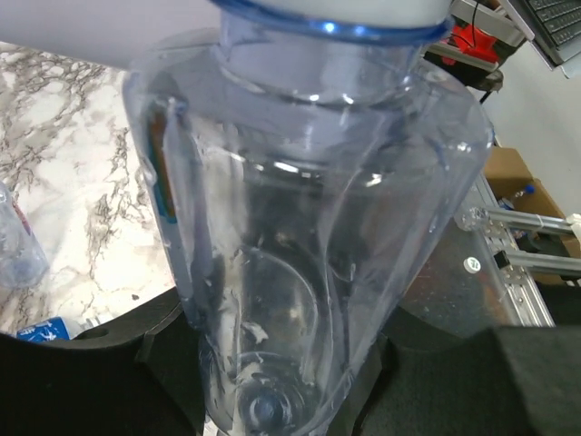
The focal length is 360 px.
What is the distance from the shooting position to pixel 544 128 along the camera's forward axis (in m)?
1.803

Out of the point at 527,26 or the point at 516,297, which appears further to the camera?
the point at 516,297

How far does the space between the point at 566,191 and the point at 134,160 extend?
1.916m

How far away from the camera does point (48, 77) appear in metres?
0.613

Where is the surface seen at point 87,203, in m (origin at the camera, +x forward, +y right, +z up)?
(0.511, -0.298, 0.028)

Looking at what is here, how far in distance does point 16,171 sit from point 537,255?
93.6 cm

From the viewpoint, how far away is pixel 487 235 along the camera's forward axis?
0.754 meters

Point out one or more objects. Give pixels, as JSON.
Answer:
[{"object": "bottle", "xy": [300, 254]}]

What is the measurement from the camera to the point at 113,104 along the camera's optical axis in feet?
2.059

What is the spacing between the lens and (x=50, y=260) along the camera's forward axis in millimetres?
452

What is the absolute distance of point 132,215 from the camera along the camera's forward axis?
0.524 m

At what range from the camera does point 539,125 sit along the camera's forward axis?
6.002 ft

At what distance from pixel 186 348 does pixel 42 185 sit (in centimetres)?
53.1

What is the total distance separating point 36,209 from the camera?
481mm

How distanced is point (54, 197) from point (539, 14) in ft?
2.357

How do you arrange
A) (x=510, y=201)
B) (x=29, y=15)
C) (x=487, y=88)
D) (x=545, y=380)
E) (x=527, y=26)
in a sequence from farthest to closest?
1. (x=487, y=88)
2. (x=510, y=201)
3. (x=29, y=15)
4. (x=527, y=26)
5. (x=545, y=380)

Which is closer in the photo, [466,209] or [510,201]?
[466,209]

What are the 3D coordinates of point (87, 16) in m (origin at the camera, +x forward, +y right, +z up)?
(0.638, -0.373, 0.373)
